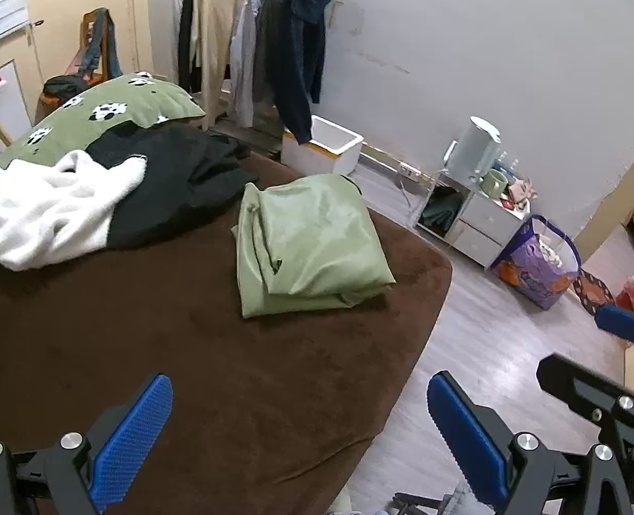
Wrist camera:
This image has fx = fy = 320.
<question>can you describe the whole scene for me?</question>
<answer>a bed with a brown cover takes up much of the view, with a folded green cloth, some black and white fabric and a green pillow on it. behind it, clothes hang near a pale wall, and a small white cabinet and a purple bag stand on the light floor. black gripper parts with blue pads show along the lower edge.</answer>
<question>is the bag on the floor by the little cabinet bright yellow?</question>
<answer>no, it's mostly purple</answer>
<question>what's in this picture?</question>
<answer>a bedroom with some fabric and clothes lying on a bed, seen past blue-padded gripper fingers.</answer>
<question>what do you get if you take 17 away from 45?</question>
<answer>28</answer>
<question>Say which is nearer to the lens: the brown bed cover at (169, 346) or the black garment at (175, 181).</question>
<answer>the brown bed cover</answer>
